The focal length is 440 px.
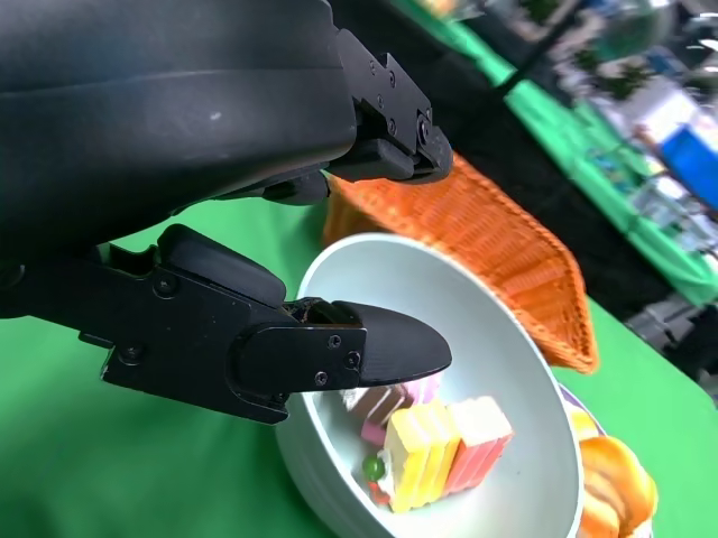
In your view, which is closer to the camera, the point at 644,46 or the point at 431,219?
the point at 431,219

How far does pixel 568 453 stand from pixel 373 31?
2.623ft

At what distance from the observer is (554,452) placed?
0.275m

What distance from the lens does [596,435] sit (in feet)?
1.134

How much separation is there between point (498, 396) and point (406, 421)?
97 millimetres

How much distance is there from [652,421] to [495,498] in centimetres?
39.8

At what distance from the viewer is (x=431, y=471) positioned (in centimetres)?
25.2

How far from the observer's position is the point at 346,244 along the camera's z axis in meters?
0.255

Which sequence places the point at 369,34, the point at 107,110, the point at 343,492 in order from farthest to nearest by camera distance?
the point at 369,34 > the point at 343,492 > the point at 107,110

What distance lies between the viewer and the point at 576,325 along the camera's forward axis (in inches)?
15.97

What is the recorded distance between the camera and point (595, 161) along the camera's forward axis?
3.077 feet

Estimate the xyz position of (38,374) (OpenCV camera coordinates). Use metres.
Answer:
(-0.164, 0.052, 0.217)

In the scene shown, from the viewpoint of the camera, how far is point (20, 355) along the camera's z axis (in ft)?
0.715

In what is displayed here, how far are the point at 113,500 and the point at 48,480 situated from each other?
2.9 cm

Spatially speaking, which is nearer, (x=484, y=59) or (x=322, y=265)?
(x=322, y=265)

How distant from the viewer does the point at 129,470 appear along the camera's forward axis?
215 millimetres

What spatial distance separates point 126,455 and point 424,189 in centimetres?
36.4

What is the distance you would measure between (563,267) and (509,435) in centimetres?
27.2

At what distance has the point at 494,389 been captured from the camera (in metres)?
0.318

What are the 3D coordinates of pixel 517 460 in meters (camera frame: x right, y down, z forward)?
(0.098, 0.124, 0.286)

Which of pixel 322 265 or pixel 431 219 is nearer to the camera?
pixel 322 265

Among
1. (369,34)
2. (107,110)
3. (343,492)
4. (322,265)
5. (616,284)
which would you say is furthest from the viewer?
(616,284)

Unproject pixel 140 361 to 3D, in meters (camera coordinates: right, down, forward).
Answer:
(-0.036, 0.015, 0.070)
